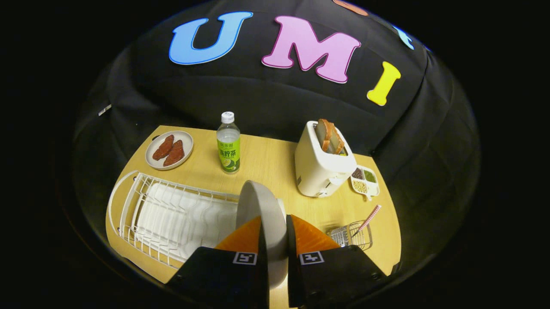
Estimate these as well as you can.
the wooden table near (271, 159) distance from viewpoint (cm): 49.7
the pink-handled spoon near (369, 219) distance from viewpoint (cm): 26.0
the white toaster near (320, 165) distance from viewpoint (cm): 31.1
